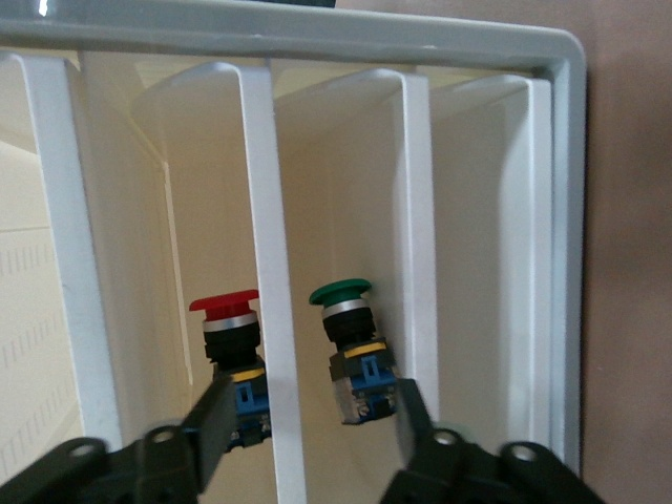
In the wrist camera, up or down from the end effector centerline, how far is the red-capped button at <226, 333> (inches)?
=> Jog 0.7 in up.
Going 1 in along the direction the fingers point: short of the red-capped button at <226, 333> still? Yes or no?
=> yes
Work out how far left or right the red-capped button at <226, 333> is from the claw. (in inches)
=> 1.9 in left.
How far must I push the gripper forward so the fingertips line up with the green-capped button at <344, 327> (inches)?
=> Close to 2.6 in.
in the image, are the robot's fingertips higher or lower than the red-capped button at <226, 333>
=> In the image, the robot's fingertips appear lower than the red-capped button at <226, 333>.
